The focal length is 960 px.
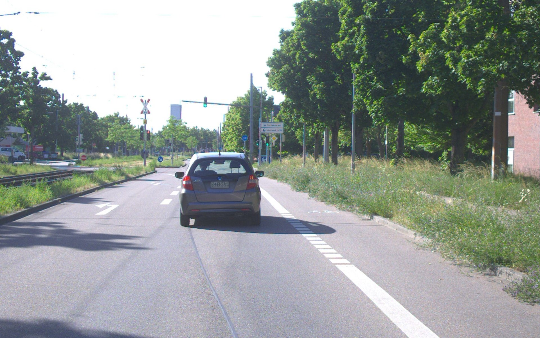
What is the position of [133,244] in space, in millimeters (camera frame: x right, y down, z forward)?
(-2237, 1289, 15979)

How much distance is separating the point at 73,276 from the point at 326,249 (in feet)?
15.4

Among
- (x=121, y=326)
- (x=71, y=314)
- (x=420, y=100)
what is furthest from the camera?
(x=420, y=100)

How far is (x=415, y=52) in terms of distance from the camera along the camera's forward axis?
3436cm

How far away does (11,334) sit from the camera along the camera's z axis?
26.7ft

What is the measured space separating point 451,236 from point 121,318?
556cm

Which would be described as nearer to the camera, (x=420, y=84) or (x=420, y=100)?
(x=420, y=100)

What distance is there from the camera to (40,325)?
8536mm

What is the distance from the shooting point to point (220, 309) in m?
9.45

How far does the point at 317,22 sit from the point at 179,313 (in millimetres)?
48037

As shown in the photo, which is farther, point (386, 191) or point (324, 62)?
point (324, 62)

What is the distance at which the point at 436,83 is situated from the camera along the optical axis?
3155 cm

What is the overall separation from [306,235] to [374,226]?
7.58 feet

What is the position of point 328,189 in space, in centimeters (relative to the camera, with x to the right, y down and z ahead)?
(175, 67, 2783)

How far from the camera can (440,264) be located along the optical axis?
1320cm

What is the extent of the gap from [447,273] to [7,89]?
55.0 metres

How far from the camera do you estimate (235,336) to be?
8116mm

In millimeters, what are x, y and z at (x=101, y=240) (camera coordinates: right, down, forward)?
(-2862, 1280, 16526)

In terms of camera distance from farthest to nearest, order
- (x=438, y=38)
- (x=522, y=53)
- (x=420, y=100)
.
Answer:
1. (x=420, y=100)
2. (x=438, y=38)
3. (x=522, y=53)

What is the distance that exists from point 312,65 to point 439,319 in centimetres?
5014

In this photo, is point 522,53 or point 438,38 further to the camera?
point 438,38

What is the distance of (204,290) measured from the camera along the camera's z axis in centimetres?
1064

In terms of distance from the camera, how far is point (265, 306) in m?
9.60
